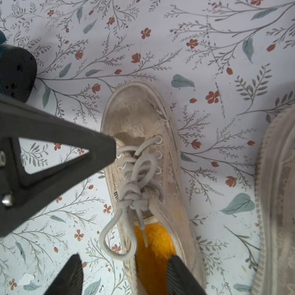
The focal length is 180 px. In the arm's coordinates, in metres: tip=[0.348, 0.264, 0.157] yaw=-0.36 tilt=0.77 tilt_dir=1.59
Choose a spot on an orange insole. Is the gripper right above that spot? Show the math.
Orange insole: pixel (151, 251)
Going straight down, the gripper lands at: (155, 242)
Offset right in the image ≈ -0.004 m
Offset up in the image ≈ -0.008 m
Image right, in the arm's axes = (cos(yaw), sin(yaw)) = (cos(-0.36), sin(-0.36)) = (0.936, -0.352)
Image up, in the arm's axes = (-sin(yaw), cos(yaw)) = (0.352, 0.936)
Move = offset right × image right + offset up × image up = -0.004 × (0.936, -0.352) + (-0.008) × (0.352, 0.936) = (-0.007, -0.006) m
New position = tip + move = (0.348, 0.264) + (-0.007, -0.006) = (0.341, 0.258) m
Length of the move = √((-0.007)² + (-0.006)²) = 0.009 m
Lined up (within 0.02 m)? 0.009 < 0.02, so yes
